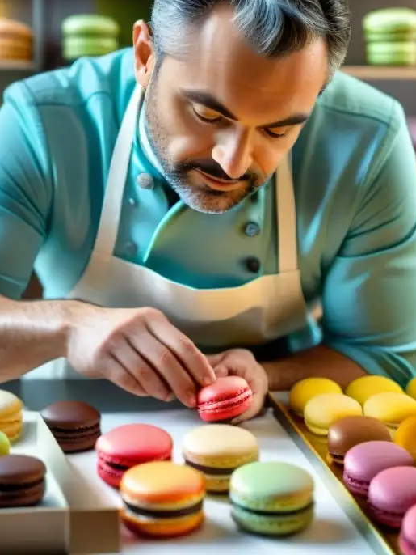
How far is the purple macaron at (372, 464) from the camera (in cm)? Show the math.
Opposite edges: (346, 486), (403, 448)
True size: about 7.8 cm
Size in pixels = sqrt((403 - 346)^2 + (486 - 448)^2) = 69 px
Focal length: about 950 px
Depth = focal length * true size / size in pixels = 950 * 7.8 / 69 = 107.4 cm
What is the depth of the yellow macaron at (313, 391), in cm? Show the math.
Opposite edges: (291, 409), (337, 383)
True size: about 7.6 cm
Size in pixels = sqrt((337 - 291)^2 + (409 - 383)^2) = 53 px
Depth = focal length * true size / size in pixels = 950 * 7.6 / 53 = 136.2 cm
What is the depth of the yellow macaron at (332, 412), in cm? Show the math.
Opposite edges: (303, 413), (363, 413)
True size: about 8.0 cm
Size in pixels = 363 - 303 = 60 px
Depth = focal length * true size / size in pixels = 950 * 8.0 / 60 = 126.7 cm
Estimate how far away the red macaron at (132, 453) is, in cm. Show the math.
Opposite edges: (97, 473), (169, 434)
True size: about 9.6 cm
Size in pixels = sqrt((169 - 97)^2 + (473 - 434)^2) = 82 px
Depth = focal length * true size / size in pixels = 950 * 9.6 / 82 = 111.2 cm
